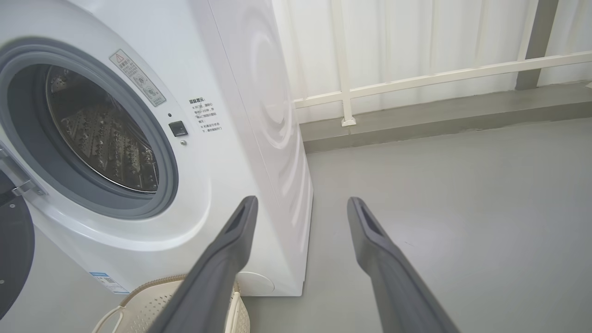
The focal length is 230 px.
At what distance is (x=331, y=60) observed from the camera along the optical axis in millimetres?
1089

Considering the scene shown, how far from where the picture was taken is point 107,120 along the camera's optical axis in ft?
2.189

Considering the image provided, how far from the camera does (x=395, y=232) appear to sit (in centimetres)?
66.0

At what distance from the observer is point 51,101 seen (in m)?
0.436

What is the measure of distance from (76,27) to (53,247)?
1.225m

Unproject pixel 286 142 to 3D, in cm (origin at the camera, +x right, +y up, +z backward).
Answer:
(-2.1, 10.8, -57.0)

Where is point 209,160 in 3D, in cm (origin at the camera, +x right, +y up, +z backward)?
(-12.9, 3.7, -34.1)

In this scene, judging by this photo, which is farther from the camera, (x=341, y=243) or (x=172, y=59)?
(x=341, y=243)

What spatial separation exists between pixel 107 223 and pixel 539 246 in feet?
3.316

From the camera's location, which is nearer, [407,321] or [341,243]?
[407,321]

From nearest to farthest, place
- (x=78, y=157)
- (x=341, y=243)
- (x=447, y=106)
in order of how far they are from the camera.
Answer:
1. (x=78, y=157)
2. (x=341, y=243)
3. (x=447, y=106)

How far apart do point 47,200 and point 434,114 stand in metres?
1.402

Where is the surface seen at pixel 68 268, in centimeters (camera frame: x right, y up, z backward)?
(-90.1, -33.2, -86.4)

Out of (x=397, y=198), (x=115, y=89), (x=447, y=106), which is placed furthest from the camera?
(x=447, y=106)

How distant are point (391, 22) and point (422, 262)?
3.231ft

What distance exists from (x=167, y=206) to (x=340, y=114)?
1.054m

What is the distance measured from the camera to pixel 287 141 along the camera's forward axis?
22.43 inches

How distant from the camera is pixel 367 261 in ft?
0.276

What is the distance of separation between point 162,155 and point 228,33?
8.36 inches

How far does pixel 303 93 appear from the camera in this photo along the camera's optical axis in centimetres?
117.0

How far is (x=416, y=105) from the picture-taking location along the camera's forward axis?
1210 mm

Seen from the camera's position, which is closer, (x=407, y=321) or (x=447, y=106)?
(x=407, y=321)

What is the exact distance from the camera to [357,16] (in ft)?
3.173
